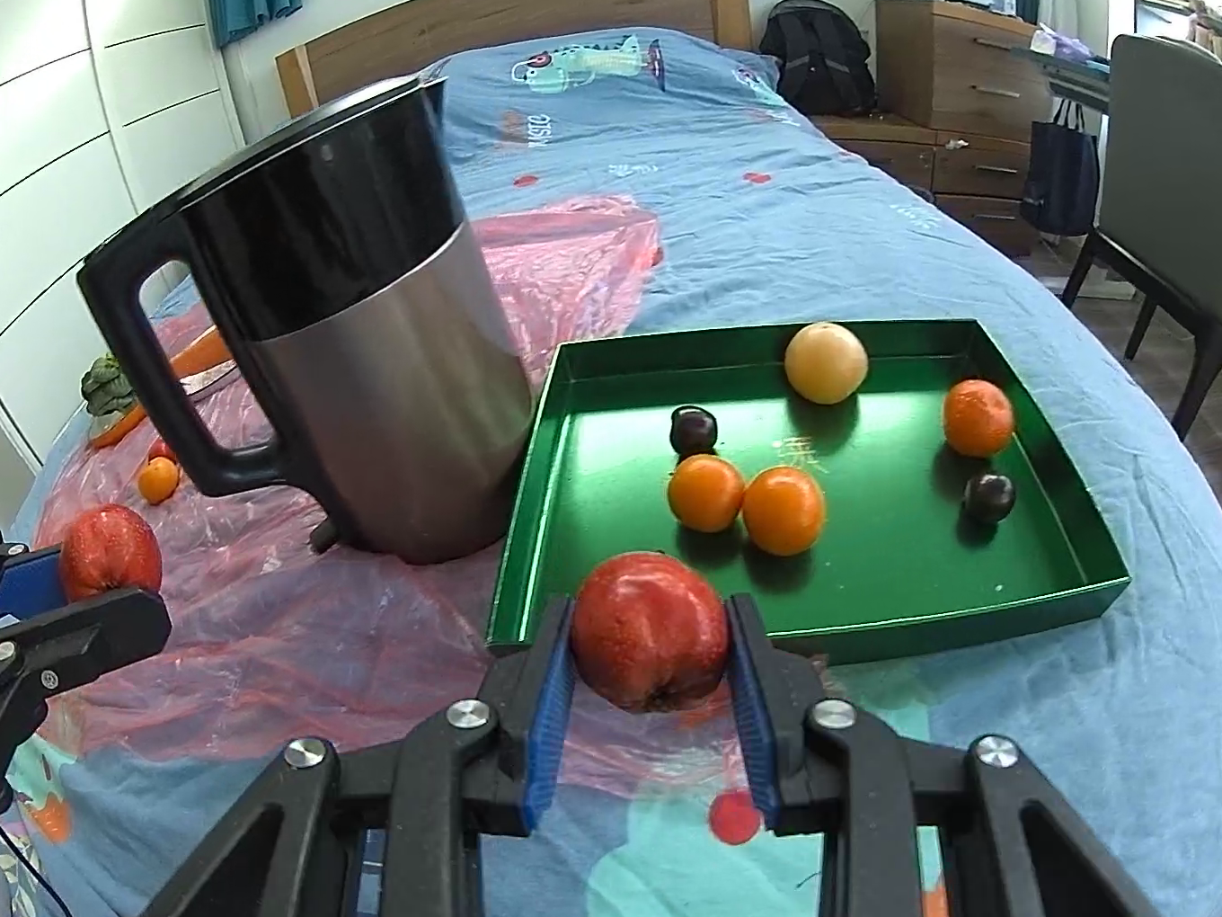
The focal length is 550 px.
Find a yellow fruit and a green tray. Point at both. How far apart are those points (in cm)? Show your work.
Yellow fruit: pixel (827, 363), depth ≈ 31.4 cm
Green tray: pixel (897, 578), depth ≈ 24.3 cm
Difference across the image ≈ 11.5 cm
Depth difference = 31.4 - 24.3 = 7.1 cm
Straight-line distance = √(difference across the image² + depth difference²) = √(11.5² + 7.1²) = 13.5 cm
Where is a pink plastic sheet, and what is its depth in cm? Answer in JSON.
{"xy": [348, 647], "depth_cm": 24.7}
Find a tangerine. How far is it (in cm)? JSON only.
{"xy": [977, 408], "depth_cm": 26.4}
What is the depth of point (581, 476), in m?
0.320
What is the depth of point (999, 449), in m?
0.266
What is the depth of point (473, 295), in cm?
24.5
